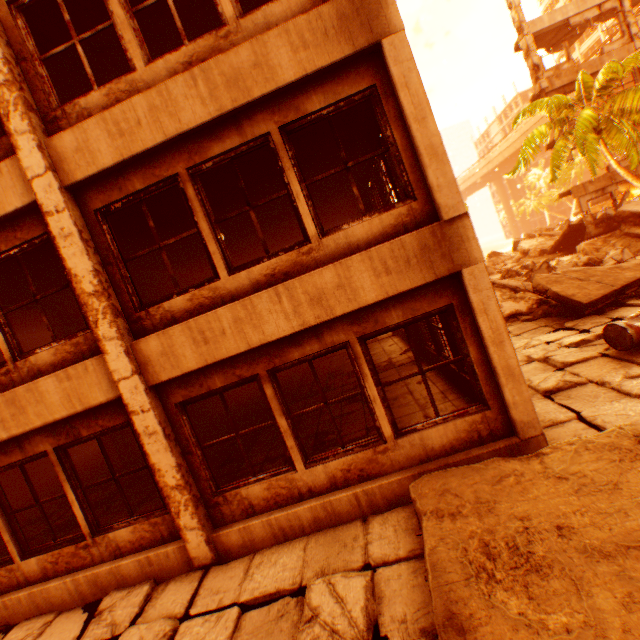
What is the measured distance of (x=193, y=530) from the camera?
4.71m

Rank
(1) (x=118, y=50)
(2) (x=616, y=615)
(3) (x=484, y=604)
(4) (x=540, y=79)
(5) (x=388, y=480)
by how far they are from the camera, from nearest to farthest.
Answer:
(2) (x=616, y=615) → (3) (x=484, y=604) → (5) (x=388, y=480) → (1) (x=118, y=50) → (4) (x=540, y=79)

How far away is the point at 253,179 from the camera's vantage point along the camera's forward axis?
7.03m

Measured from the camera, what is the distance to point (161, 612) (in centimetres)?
418

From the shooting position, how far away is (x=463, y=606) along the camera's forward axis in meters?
2.41

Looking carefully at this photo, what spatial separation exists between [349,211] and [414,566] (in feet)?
40.2

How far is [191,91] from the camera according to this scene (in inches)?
165

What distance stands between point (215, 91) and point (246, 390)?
12232mm

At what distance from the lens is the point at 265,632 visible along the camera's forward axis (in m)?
3.38

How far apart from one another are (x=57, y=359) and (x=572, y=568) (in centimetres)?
647

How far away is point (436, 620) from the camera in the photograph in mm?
2387

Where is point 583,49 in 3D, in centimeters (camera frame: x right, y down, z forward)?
(4549, -4670, 5525)

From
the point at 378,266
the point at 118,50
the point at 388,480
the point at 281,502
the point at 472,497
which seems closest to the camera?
the point at 472,497

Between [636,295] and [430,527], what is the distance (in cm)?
1048

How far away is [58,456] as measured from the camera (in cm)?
500

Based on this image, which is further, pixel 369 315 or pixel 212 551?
pixel 212 551

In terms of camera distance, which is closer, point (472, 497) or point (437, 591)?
point (437, 591)

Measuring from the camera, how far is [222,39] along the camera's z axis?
13.8ft

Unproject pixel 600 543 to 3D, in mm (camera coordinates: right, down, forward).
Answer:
(2193, 1747, 2502)

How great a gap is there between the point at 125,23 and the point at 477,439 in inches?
292

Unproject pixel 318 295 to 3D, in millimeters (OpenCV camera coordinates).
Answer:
(-20, -330, 4305)

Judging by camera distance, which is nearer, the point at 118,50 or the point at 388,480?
the point at 388,480

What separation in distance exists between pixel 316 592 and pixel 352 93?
597cm
